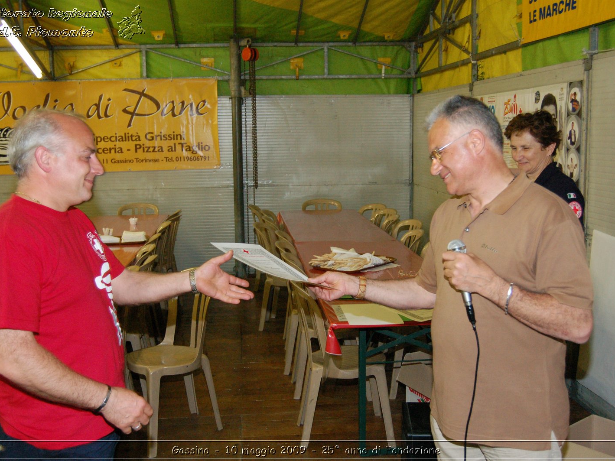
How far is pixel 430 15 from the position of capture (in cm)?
721

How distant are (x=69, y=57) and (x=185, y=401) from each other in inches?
219

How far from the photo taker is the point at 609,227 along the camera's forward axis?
3627 mm

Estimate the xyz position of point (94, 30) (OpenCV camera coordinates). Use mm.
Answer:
(-2819, -2644, 7200)

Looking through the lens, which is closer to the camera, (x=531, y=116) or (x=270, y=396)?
(x=531, y=116)

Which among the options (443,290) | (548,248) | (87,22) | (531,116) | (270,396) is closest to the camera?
(548,248)

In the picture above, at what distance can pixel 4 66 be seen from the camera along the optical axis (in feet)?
24.6

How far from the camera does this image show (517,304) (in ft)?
5.10

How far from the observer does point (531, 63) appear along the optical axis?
4784mm

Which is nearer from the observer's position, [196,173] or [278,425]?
[278,425]

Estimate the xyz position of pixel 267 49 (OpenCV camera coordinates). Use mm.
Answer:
(-568, -2577, 7757)

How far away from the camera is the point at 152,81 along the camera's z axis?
7630mm

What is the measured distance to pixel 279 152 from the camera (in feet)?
26.0

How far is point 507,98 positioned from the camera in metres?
5.05

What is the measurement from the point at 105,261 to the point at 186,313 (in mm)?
4445

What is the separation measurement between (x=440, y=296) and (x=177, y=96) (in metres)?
6.58

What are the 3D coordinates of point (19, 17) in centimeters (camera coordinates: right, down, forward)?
(-353, -262, 667)

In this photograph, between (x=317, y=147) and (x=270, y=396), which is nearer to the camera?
(x=270, y=396)

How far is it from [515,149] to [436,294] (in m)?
1.84

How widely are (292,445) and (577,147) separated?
9.56ft

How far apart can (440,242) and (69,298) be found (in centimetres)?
125

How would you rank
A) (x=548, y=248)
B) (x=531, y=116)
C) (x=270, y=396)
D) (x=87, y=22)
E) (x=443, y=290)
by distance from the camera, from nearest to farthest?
(x=548, y=248), (x=443, y=290), (x=531, y=116), (x=270, y=396), (x=87, y=22)

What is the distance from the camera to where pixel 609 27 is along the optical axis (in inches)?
143
